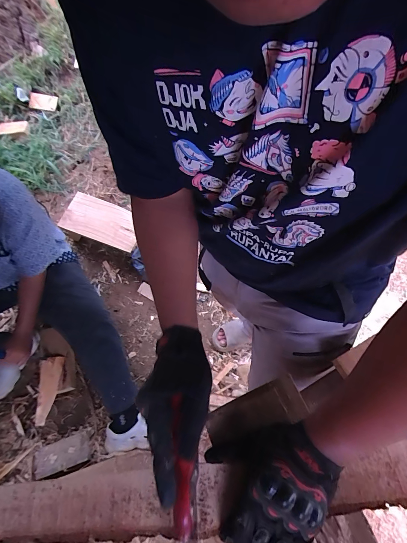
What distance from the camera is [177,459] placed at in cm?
28.9

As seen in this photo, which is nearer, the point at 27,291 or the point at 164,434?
the point at 164,434

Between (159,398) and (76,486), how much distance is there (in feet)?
0.719

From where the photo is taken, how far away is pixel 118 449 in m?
0.912

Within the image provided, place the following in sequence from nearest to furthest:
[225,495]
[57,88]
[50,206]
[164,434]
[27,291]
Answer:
[164,434] < [225,495] < [27,291] < [50,206] < [57,88]

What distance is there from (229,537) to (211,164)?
41.5 centimetres

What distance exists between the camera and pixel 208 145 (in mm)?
234

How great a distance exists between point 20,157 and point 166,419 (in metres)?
1.541

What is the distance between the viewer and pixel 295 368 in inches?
19.92

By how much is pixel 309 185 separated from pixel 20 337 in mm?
1062

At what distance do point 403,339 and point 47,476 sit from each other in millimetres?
1143

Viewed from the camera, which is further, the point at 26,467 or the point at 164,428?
the point at 26,467

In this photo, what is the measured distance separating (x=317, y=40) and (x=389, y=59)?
0.131 ft

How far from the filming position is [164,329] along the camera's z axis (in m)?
0.384

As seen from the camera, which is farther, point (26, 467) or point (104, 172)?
point (104, 172)

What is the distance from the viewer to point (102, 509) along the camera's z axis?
1.176 feet

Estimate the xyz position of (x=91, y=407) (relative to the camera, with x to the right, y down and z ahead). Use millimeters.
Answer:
(-431, 520, 1042)

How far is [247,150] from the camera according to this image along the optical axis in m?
0.216

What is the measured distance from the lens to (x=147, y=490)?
363 millimetres

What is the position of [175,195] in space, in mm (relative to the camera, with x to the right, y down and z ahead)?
(-40, -108, 386)

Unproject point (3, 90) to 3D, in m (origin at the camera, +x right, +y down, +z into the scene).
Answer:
(-1.062, -0.962, 1.444)

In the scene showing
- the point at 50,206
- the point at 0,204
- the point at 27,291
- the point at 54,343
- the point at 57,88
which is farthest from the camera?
the point at 57,88

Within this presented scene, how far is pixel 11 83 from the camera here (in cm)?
145.2
